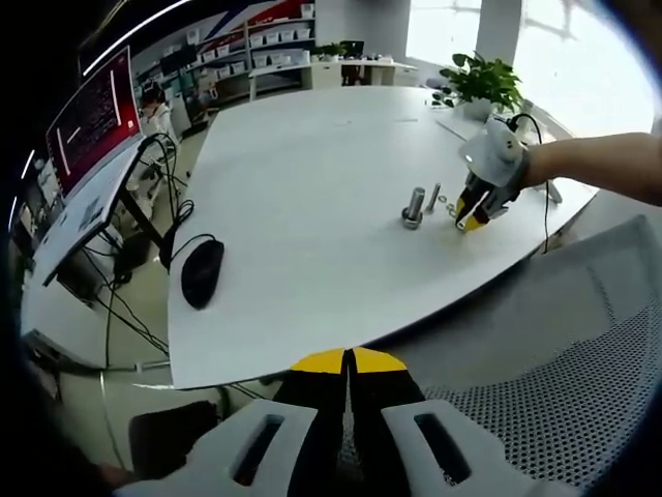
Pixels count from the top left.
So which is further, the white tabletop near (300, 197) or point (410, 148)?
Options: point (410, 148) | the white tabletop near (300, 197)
point (410, 148)
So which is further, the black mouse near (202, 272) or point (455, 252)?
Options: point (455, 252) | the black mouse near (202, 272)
point (455, 252)
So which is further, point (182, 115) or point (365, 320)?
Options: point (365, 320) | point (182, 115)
point (182, 115)
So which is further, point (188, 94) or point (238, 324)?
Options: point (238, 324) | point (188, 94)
point (188, 94)
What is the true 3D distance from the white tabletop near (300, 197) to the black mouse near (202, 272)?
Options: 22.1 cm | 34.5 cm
22.1 cm
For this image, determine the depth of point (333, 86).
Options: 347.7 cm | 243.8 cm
243.8 cm
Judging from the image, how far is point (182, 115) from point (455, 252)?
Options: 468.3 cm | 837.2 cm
468.3 cm
